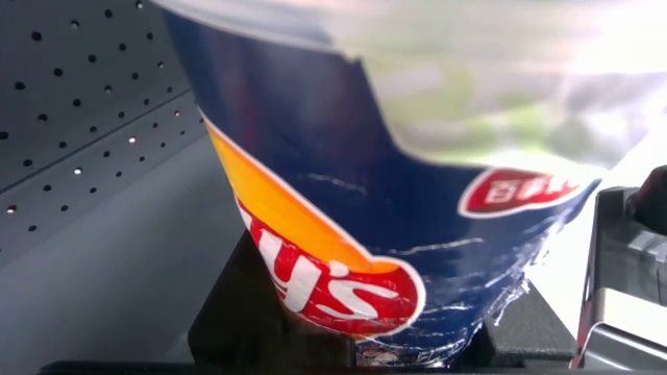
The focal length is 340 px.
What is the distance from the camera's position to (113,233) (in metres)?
0.26

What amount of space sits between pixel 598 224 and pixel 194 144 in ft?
1.58

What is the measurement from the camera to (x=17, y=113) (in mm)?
197

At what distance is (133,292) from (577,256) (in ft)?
1.52

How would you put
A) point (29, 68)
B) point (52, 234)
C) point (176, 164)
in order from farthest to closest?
point (176, 164) → point (52, 234) → point (29, 68)

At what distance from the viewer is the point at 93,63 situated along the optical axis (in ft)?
0.72

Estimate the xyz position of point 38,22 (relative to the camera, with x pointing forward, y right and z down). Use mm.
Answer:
(188, -164, -95)

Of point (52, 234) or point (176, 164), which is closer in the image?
point (52, 234)

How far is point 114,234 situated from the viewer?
10.27 inches

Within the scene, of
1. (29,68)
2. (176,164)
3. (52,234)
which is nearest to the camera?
(29,68)

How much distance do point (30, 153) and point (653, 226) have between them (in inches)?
23.68

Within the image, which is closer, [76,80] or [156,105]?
[76,80]

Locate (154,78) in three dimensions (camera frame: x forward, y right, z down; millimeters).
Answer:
(261, -137, -87)

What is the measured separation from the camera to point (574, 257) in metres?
0.40

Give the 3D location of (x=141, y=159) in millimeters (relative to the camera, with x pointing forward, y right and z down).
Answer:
(280, -159, -27)

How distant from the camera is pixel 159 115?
0.912ft

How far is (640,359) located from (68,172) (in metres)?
0.52

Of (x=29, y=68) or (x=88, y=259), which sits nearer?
(x=29, y=68)

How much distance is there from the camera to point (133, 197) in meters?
0.28

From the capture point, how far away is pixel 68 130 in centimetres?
22.4

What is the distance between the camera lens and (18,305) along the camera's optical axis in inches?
8.66

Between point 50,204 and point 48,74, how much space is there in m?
0.09

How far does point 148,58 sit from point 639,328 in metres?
0.50
